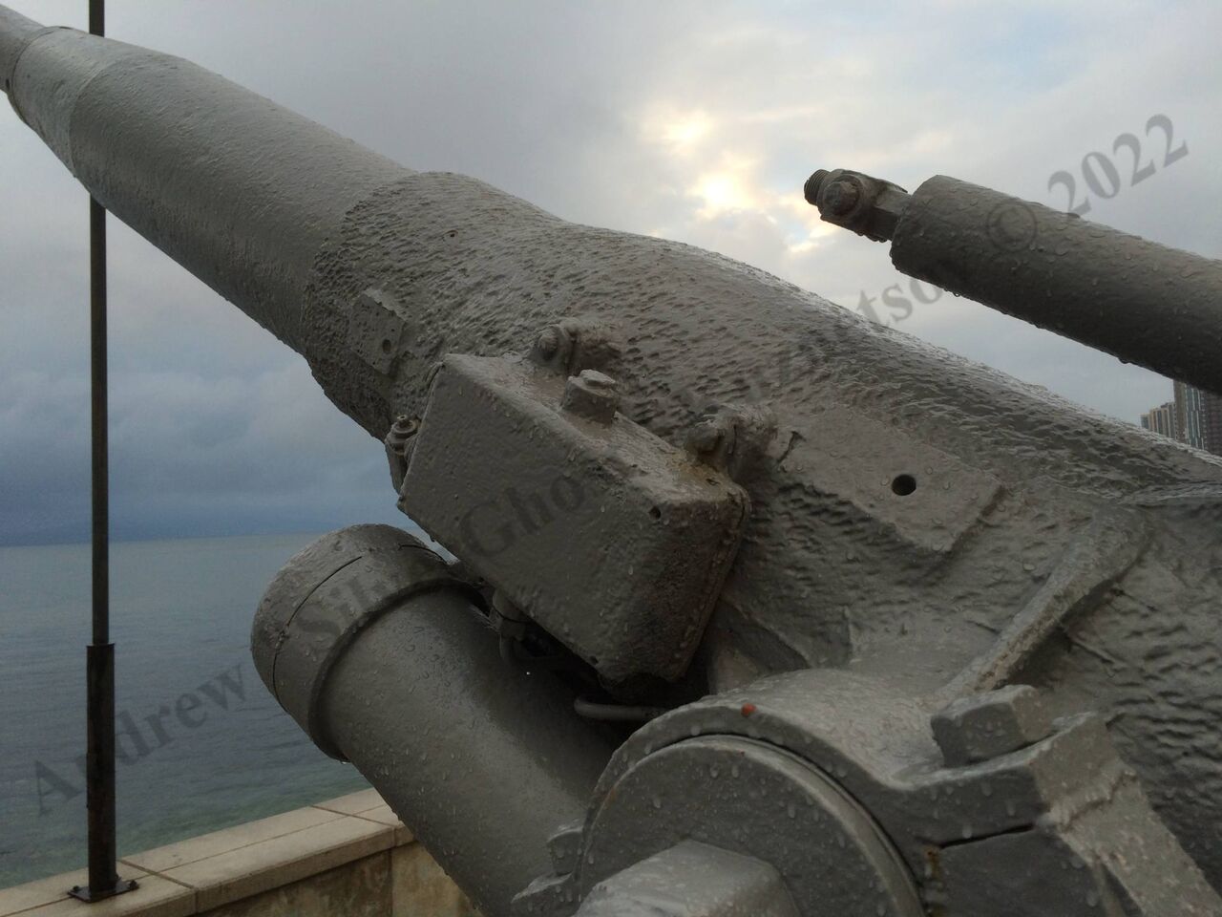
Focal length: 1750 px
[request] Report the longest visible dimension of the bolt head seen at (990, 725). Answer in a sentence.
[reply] The length of the bolt head seen at (990, 725) is about 5.7 cm.
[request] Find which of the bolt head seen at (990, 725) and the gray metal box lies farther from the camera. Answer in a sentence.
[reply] Measured from the camera, the farther of the bolt head seen at (990, 725) and the gray metal box is the gray metal box.
